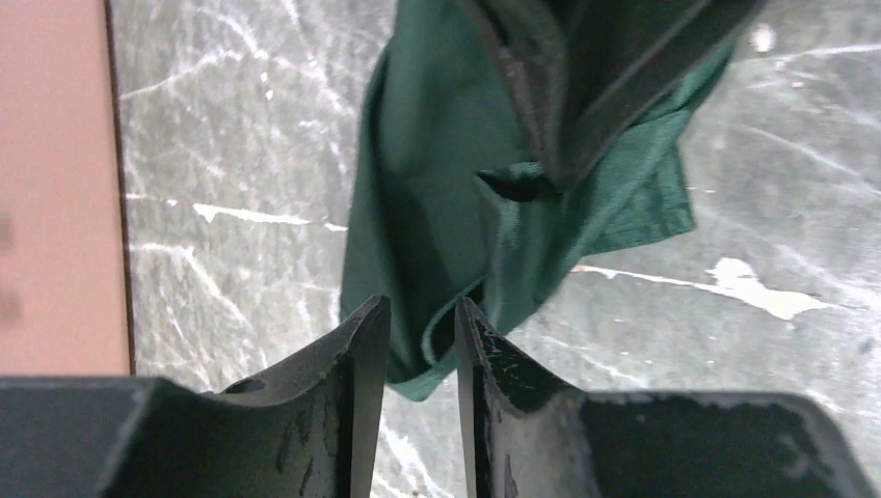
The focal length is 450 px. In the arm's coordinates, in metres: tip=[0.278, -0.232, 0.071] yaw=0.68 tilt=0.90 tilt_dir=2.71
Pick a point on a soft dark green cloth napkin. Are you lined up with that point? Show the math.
Soft dark green cloth napkin: at (466, 227)
Where the gripper would land if it went straight down: (483, 281)
Gap right in the image: about -0.009 m
Gap up in the image: about 0.023 m
Image right, in the arm's axes = (cos(yaw), sin(yaw)) = (cos(0.68), sin(0.68)) = (0.778, 0.629)
Image up, in the arm's axes = (-sin(yaw), cos(yaw)) = (-0.629, 0.778)
Move = gap right * image right + gap up * image up = -0.009 * (0.778, 0.629) + 0.023 * (-0.629, 0.778) = (-0.021, 0.012) m
Target = tip + move = (0.278, -0.232) + (-0.021, 0.012) = (0.257, -0.220) m
Length of the move = sqrt((-0.021)^2 + 0.012^2) = 0.024 m
Lined up (within 0.02 m)? 0.024 >= 0.02, so no
